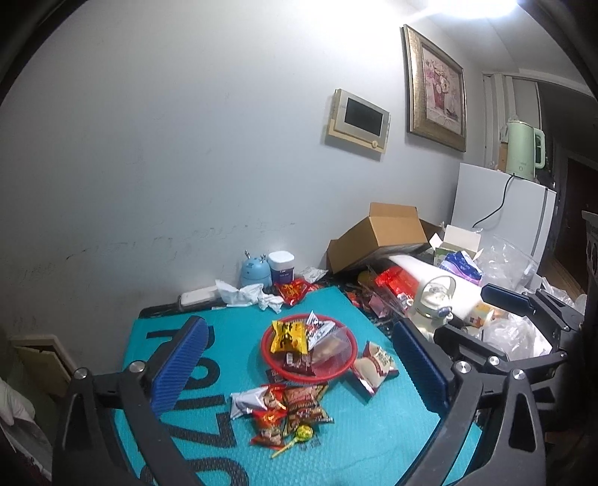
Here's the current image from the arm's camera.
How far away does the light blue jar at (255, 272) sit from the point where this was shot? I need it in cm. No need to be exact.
Somewhere near 60 cm.

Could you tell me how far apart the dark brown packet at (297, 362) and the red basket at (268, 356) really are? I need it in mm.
Looks like 61 mm.

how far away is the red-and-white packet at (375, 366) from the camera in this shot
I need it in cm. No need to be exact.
It's roughly 36 cm from the lens.

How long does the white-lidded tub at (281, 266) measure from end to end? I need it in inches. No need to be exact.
It's 4 in long.

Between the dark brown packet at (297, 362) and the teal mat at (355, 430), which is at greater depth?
That would be the dark brown packet.

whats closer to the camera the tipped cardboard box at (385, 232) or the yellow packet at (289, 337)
The yellow packet is nearer.

